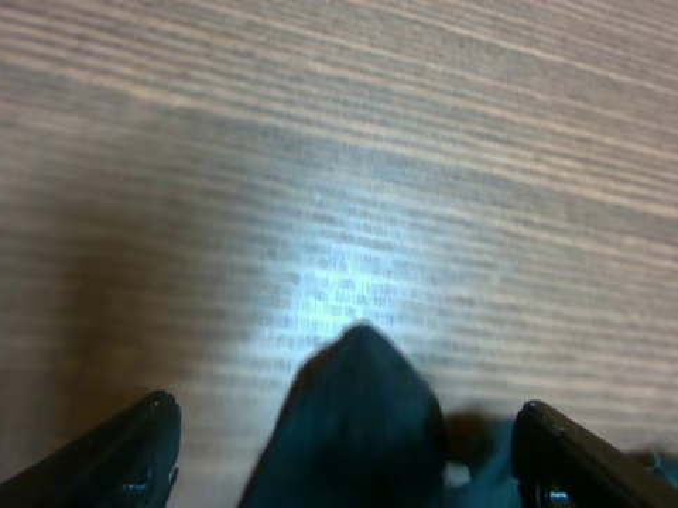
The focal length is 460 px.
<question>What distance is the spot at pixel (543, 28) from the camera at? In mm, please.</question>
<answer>147 millimeters</answer>
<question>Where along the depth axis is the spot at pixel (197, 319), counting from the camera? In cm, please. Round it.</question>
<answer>11 centimeters</answer>
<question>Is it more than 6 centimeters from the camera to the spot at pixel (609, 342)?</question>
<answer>yep</answer>
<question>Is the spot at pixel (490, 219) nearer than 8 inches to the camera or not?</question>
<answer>yep</answer>
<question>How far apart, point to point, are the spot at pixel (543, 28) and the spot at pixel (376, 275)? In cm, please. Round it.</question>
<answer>10 centimeters</answer>
